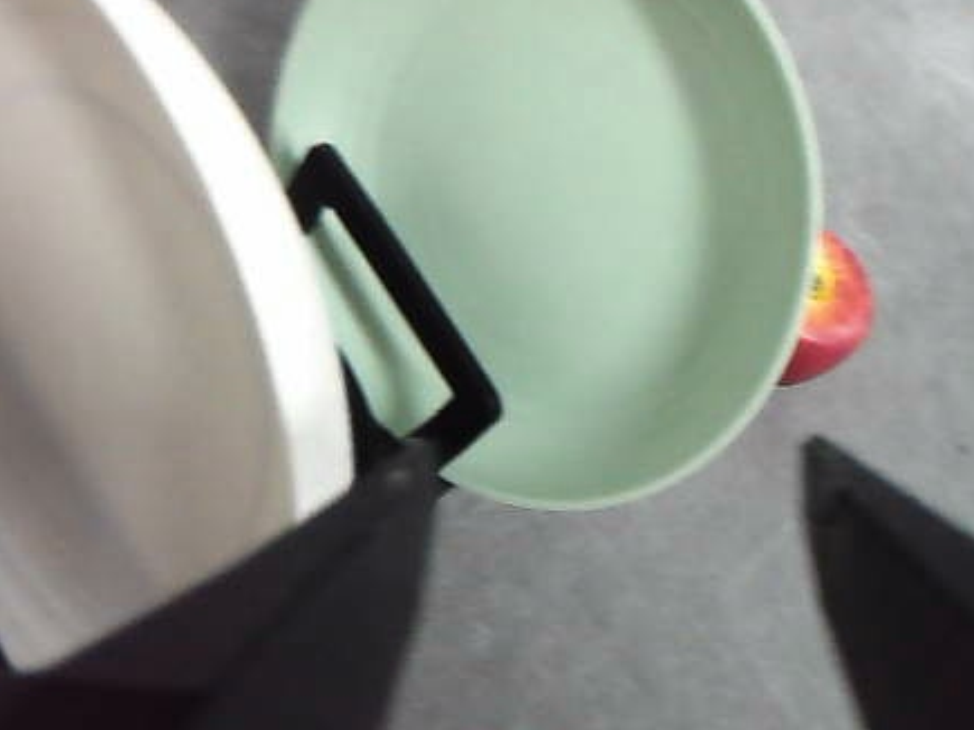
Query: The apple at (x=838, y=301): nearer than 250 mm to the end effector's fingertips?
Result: no
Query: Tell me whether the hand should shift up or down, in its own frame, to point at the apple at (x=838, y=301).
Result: down
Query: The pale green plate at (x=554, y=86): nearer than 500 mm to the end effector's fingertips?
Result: yes
